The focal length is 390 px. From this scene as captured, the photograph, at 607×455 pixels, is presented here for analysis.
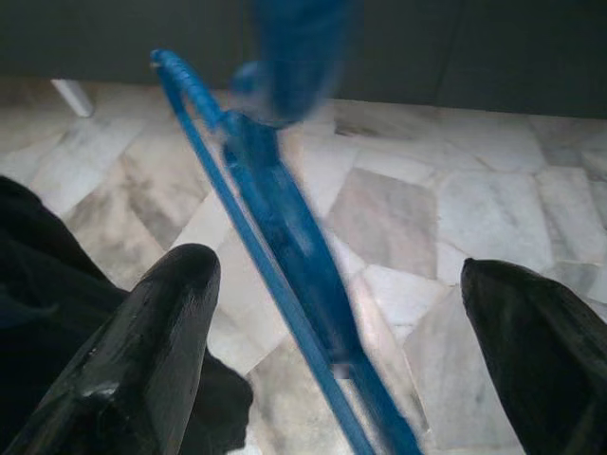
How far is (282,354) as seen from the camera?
0.808 m

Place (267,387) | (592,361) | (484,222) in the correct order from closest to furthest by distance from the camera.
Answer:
1. (592,361)
2. (267,387)
3. (484,222)

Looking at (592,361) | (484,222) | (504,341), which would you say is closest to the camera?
(592,361)

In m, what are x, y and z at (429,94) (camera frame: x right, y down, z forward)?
(0.266, -0.286, 0.832)

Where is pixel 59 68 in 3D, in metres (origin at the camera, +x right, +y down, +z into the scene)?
(-0.597, -0.377, 0.914)

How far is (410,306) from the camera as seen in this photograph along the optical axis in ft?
2.789

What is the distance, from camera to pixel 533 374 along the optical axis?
0.237 feet

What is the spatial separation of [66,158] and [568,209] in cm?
135.4

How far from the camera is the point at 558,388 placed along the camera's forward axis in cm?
6.6

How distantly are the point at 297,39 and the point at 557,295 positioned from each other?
0.069 meters

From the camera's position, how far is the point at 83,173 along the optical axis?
3.455 feet

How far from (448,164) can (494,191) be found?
13.8 centimetres

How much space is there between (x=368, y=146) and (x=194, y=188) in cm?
49.0

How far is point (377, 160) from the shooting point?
1046 millimetres

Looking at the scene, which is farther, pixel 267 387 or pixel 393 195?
pixel 393 195

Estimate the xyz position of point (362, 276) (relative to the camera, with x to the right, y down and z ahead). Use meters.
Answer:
(0.129, 0.118, 0.888)

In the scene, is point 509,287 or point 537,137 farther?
point 537,137

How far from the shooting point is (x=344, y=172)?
1.030 metres

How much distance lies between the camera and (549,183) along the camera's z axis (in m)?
0.988

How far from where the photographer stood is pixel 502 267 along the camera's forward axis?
89mm

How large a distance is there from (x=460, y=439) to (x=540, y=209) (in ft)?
1.914

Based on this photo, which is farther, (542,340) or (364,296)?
(364,296)

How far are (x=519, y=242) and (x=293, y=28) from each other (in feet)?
3.254
